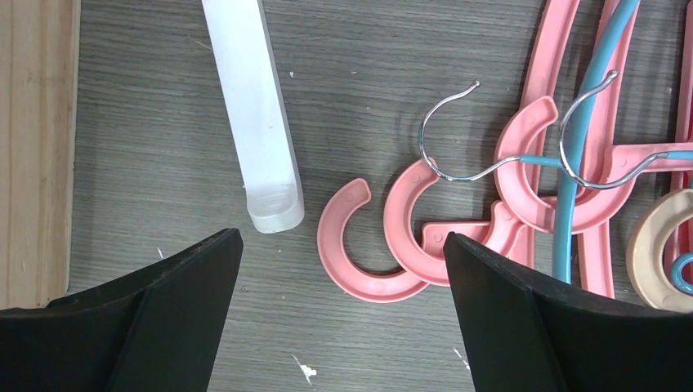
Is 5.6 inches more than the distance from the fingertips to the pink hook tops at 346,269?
Yes.
